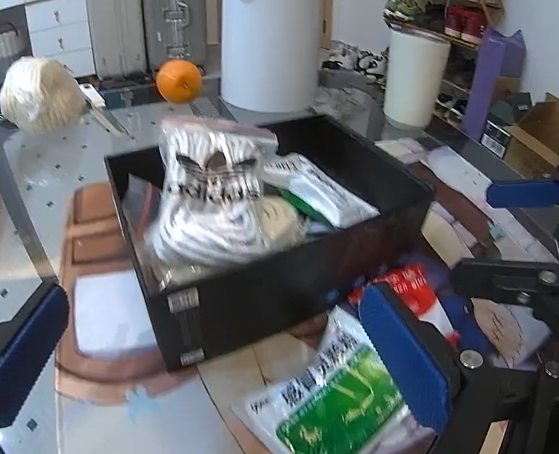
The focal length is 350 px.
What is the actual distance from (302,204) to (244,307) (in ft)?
0.269

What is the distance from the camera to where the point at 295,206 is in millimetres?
220

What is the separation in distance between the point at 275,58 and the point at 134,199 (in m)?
0.313

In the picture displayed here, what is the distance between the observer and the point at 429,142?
1.383ft

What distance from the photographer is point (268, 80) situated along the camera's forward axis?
428 millimetres

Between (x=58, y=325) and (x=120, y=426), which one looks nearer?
(x=58, y=325)

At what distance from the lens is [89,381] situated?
158mm

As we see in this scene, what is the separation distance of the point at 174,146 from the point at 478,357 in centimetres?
18.1

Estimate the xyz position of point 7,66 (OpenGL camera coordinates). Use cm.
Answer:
(-146.8, 85.7, -132.7)

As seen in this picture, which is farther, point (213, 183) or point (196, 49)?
point (196, 49)

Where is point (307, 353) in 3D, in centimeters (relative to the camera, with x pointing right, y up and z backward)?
(1.8, -7.3, -19.3)

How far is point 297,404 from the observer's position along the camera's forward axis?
0.157 metres

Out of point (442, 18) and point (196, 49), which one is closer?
point (442, 18)

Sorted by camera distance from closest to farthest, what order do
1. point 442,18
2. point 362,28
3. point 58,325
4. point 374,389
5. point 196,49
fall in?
1. point 58,325
2. point 374,389
3. point 442,18
4. point 196,49
5. point 362,28

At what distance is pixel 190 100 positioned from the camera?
1.445 feet

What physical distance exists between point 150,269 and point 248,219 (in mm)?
51

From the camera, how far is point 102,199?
27.7 centimetres

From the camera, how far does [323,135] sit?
273 mm

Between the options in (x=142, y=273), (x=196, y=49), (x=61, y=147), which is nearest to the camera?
(x=142, y=273)

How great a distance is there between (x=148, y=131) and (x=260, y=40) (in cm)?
18.3

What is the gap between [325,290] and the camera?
0.195 m

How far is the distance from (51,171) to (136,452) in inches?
11.76

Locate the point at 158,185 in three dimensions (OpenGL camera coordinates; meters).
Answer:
(-0.084, 0.028, -0.230)
